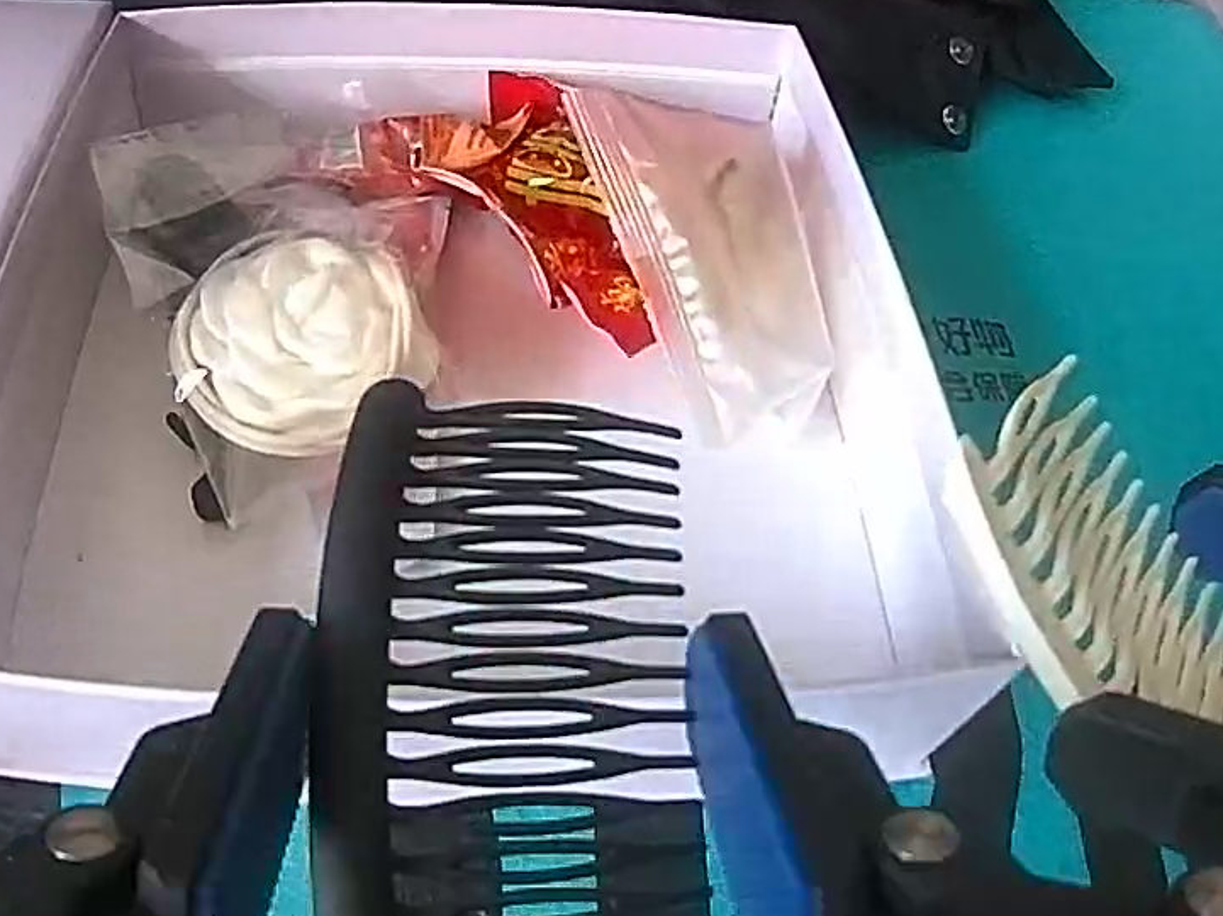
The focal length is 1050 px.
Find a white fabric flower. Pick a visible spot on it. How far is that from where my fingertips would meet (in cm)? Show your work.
Where the fingertips would meet: at (502, 622), depth ≈ 13.1 cm
White fabric flower: at (290, 326), depth ≈ 25.6 cm
Forward = object depth - fingertip depth = 25.6 - 13.1 = 12.5 cm
Right of the fingertips ≈ -5.3 cm
Down from the fingertips ≈ -4.1 cm
Straight-line distance = sqrt(forward^2 + right^2 + down^2) = sqrt(12.5^2 + (-5.3)^2 + (-4.1)^2) = 14.2 cm
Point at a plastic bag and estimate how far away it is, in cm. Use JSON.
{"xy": [696, 189], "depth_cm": 25.2}
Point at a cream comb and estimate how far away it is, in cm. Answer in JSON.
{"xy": [1101, 603], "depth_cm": 11.7}
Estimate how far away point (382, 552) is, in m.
0.12
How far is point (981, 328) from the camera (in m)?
0.32
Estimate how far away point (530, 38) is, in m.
0.32
